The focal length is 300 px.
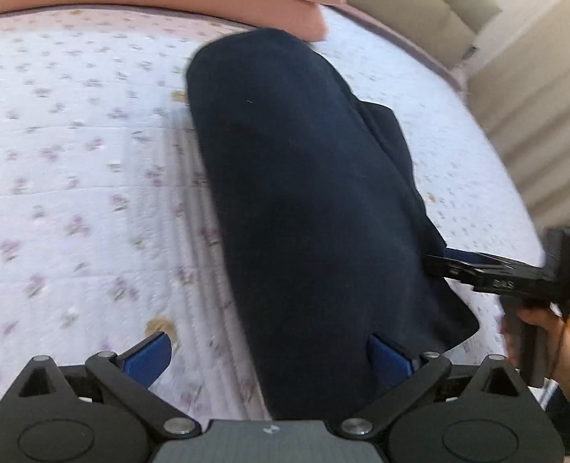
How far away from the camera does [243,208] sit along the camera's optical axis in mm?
172

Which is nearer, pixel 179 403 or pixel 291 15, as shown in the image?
pixel 179 403

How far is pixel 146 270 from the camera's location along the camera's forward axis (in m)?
0.165

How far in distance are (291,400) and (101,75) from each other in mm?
306

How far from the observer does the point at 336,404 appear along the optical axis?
5.80 inches

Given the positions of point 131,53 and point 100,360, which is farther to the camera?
point 131,53

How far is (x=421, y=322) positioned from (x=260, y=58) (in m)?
0.257

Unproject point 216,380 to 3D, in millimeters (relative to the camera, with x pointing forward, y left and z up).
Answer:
(154, 39, -84)

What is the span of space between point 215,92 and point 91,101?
0.118 m

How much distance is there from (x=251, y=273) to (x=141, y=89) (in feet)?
0.647

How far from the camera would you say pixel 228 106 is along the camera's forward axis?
180 mm

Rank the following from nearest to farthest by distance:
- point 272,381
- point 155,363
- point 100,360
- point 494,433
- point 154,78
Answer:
point 494,433 < point 100,360 < point 155,363 < point 272,381 < point 154,78

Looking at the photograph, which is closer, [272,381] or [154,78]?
[272,381]

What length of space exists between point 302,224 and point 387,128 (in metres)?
0.209

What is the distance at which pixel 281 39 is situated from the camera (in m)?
0.208

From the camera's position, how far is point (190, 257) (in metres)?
0.182

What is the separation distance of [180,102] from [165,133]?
0.045 metres

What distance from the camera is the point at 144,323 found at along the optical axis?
15.1 centimetres

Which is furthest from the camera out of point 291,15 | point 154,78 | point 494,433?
point 291,15

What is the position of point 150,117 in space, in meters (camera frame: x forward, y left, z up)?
(0.219, 0.108, 0.095)

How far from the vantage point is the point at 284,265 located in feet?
0.542

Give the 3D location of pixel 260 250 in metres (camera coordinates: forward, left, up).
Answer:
(0.168, 0.014, -0.010)

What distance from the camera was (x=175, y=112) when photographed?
233 mm
